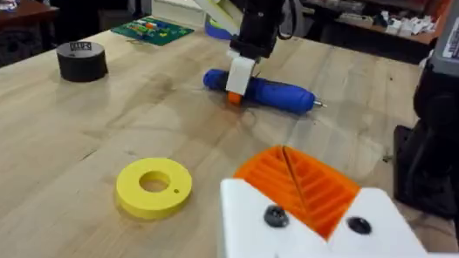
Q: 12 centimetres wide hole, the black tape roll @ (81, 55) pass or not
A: Yes.
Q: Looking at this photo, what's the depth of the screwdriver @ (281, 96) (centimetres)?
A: Around 54.6 centimetres.
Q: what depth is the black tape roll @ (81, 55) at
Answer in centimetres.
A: Around 57.2 centimetres.
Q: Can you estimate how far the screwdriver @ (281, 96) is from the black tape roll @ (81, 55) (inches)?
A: Around 14.3 inches.
